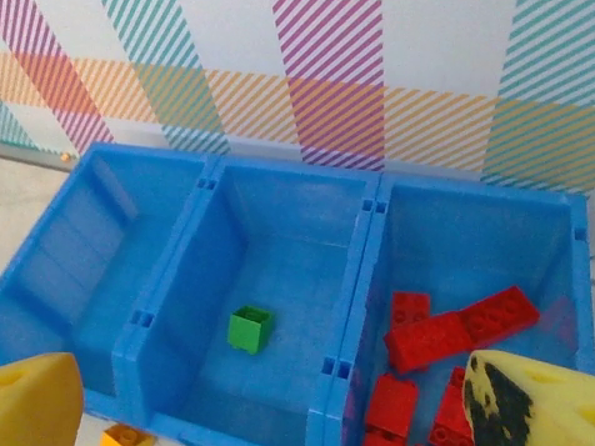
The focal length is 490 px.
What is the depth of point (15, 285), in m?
0.433
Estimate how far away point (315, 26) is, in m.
0.388
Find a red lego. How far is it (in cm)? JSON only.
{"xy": [390, 410], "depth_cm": 37.4}
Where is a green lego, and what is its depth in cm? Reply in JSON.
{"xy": [251, 322], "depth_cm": 44.1}
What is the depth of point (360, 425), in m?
0.365
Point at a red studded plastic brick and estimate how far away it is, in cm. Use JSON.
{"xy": [508, 312], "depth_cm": 41.2}
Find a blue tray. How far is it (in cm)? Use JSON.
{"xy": [454, 241], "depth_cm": 43.4}
